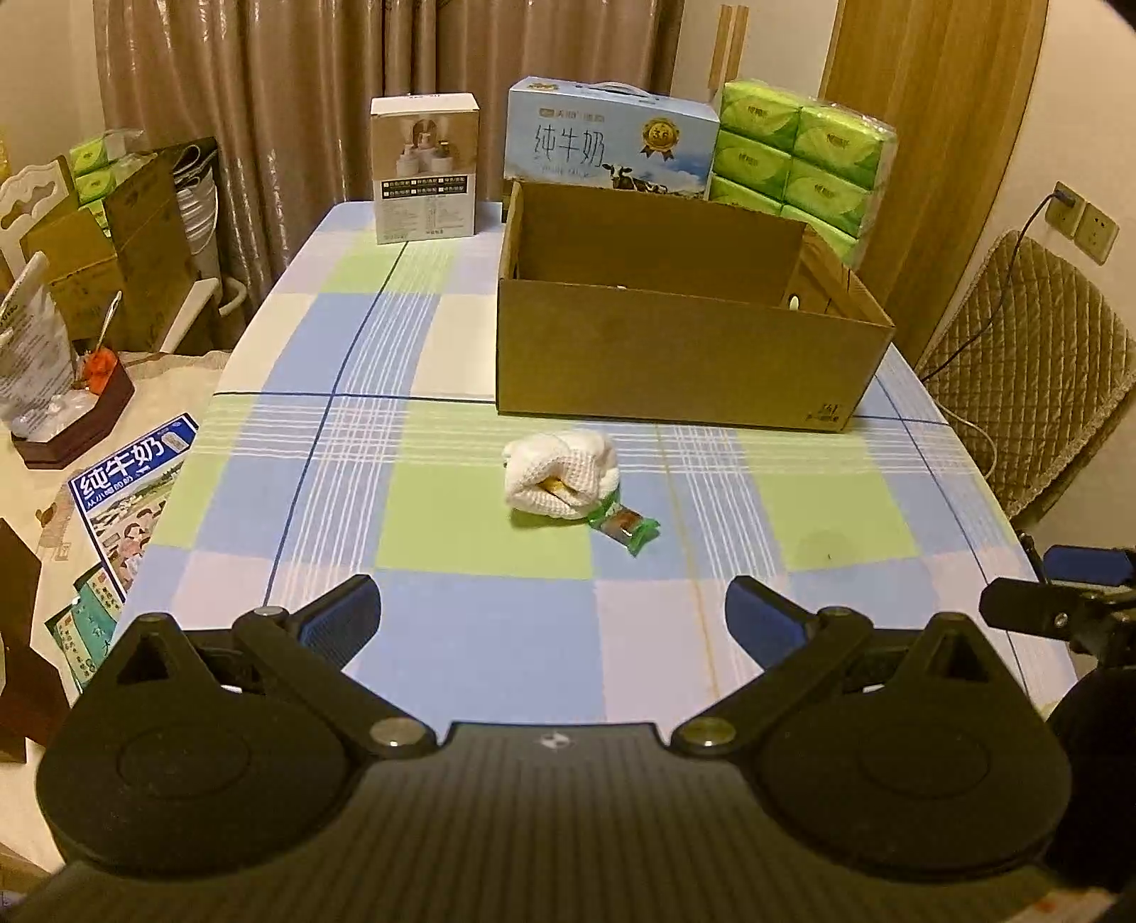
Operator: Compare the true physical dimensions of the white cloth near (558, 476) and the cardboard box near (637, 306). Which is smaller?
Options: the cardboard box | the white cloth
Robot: the white cloth
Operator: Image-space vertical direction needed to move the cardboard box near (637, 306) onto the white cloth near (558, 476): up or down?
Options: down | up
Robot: down
